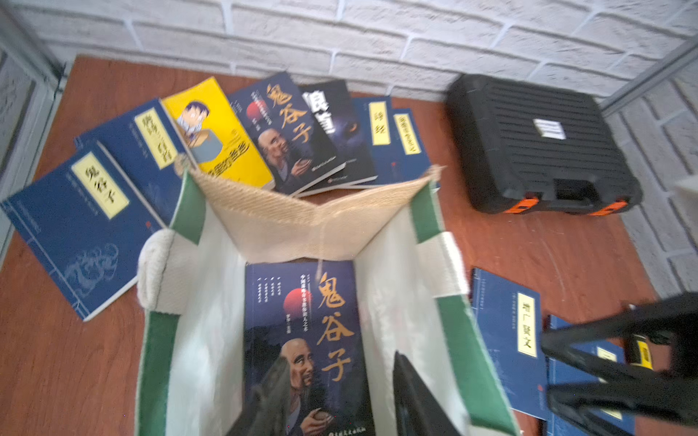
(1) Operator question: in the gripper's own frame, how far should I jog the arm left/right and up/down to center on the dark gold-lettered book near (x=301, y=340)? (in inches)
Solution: 2.1 inches left, 6.9 inches down.
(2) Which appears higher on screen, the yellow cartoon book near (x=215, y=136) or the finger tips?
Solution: The yellow cartoon book near (x=215, y=136).
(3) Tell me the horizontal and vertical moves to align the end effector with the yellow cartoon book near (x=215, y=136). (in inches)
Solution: 7.9 inches left, 1.1 inches up.
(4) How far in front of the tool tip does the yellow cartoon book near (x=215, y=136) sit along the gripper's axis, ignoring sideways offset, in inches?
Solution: 13.3 inches.
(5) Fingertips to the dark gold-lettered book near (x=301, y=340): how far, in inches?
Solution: 9.3 inches.
